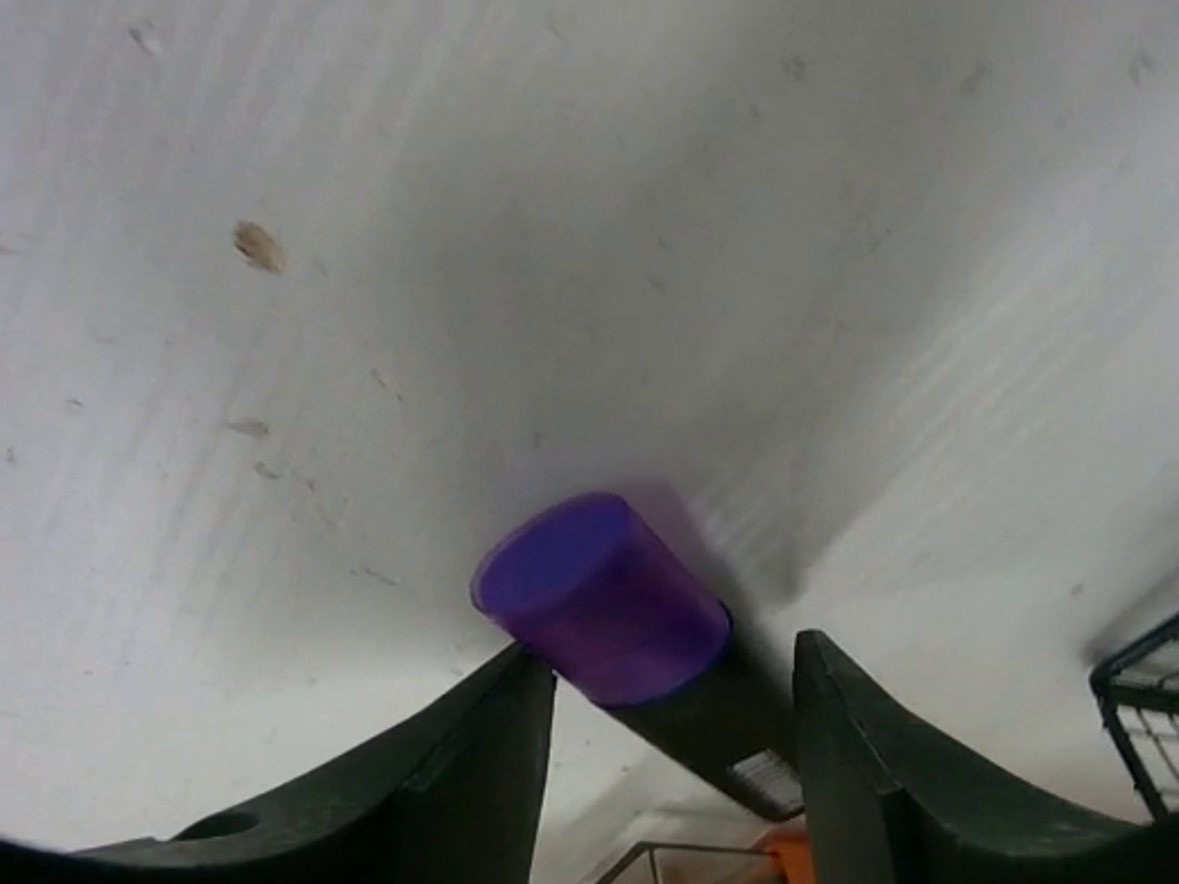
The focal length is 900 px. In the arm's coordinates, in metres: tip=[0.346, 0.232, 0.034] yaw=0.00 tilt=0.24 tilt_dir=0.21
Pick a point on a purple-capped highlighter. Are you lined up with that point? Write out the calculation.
Purple-capped highlighter: pixel (587, 586)
Where the gripper would land: (672, 653)
Offset right in the image ~ -0.013 m
Offset up in the image ~ 0.029 m
Image right, in the arm's axes = (cos(yaw), sin(yaw)) = (cos(0.00), sin(0.00)) = (1.000, 0.000)
Image up, in the arm's axes = (-sin(yaw), cos(yaw)) = (0.000, 1.000)
Move = offset right * image right + offset up * image up = -0.013 * (1.000, 0.000) + 0.029 * (0.000, 1.000) = (-0.013, 0.029) m
Goal = tip + move = (0.346, 0.232) + (-0.013, 0.029) = (0.333, 0.261) m
Length of the move = sqrt((-0.013)**2 + 0.029**2) = 0.032 m
Lined up (within 0.02 m)? 0.032 >= 0.02, so no
